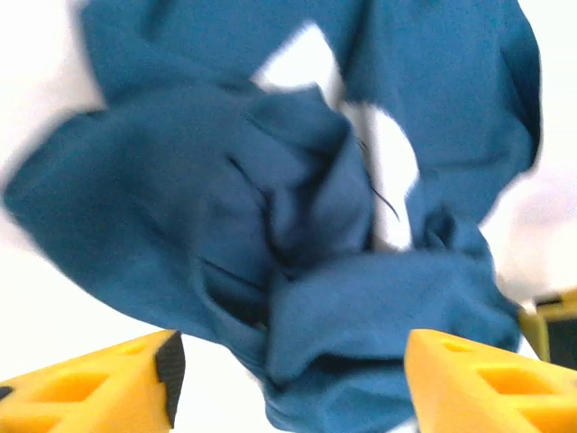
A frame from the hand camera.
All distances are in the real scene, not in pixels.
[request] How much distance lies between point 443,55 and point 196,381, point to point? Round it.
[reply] 25 cm.
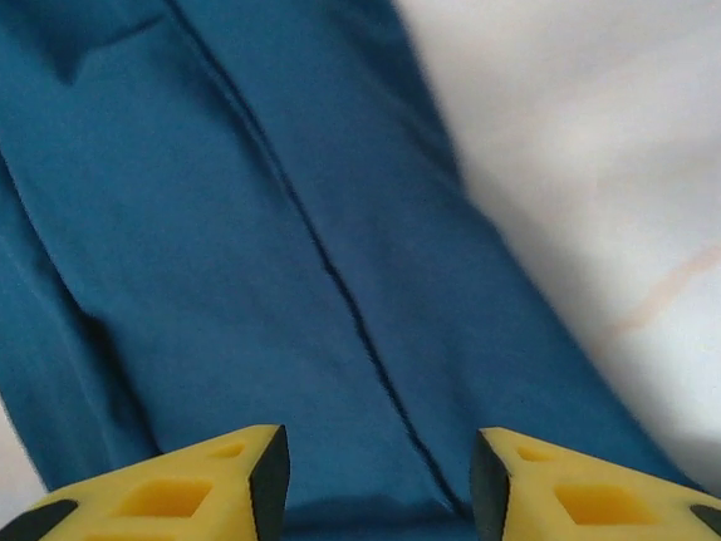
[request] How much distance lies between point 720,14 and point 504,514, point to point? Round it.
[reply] 12 cm.
